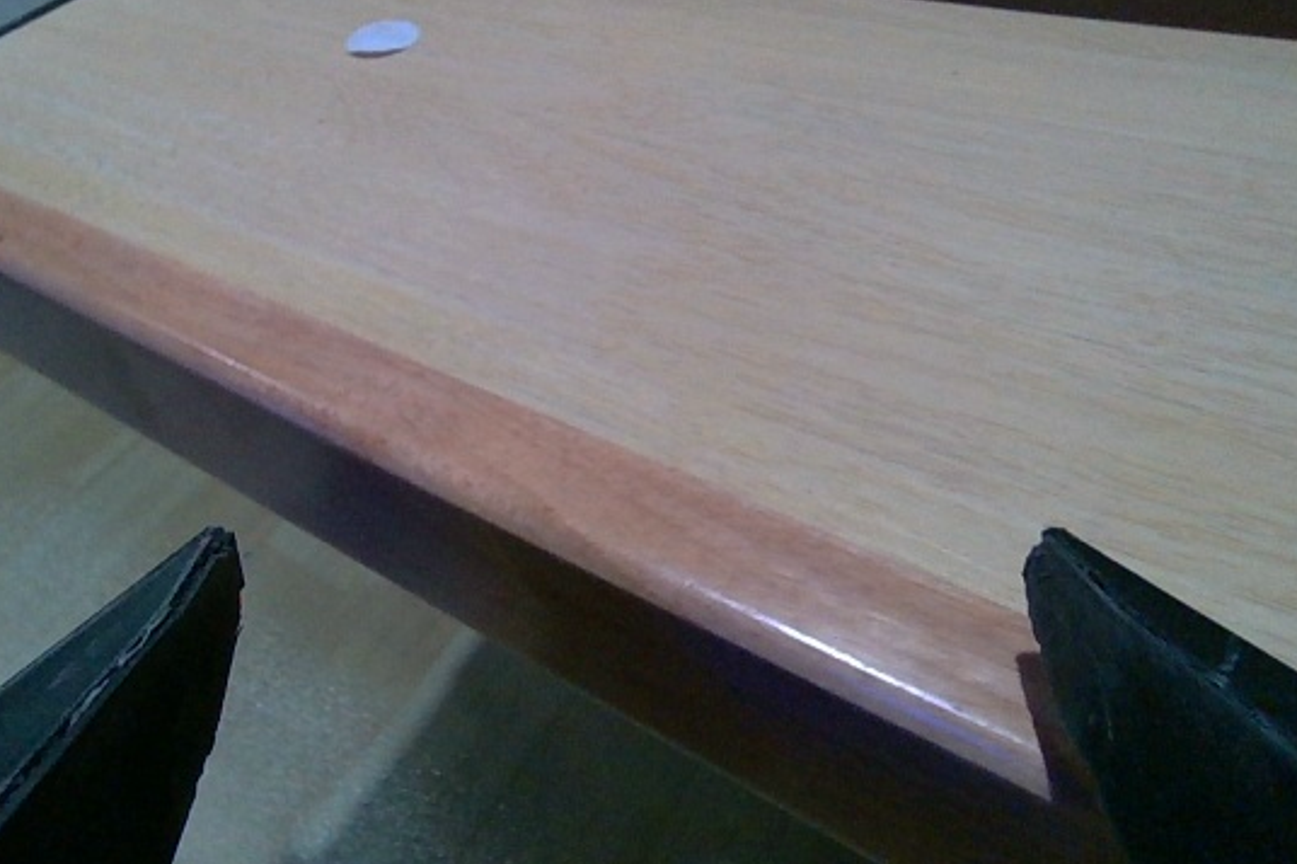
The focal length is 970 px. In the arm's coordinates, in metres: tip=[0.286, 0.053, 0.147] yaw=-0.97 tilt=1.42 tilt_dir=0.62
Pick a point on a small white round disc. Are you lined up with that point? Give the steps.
Small white round disc: at (383, 35)
Where the gripper would land, going straight down: (639, 780)
Gap right in the picture ≈ -0.070 m
Gap up in the picture ≈ 0.255 m
Picture right, in the arm's axes = (cos(yaw), sin(yaw)) = (cos(-0.97), sin(-0.97)) = (0.565, -0.825)
Picture up, in the arm's axes = (-sin(yaw), cos(yaw)) = (0.825, 0.565)
Move = gap right × picture right + gap up × picture up = -0.070 × (0.565, -0.825) + 0.255 × (0.825, 0.565) = (0.171, 0.202) m
New position = tip + move = (0.286, 0.053) + (0.171, 0.202) = (0.457, 0.255) m
Distance to move = √(0.171² + 0.202²) = 0.265 m
Lined up (within 0.02 m)? 0.265 ≥ 0.02, so no
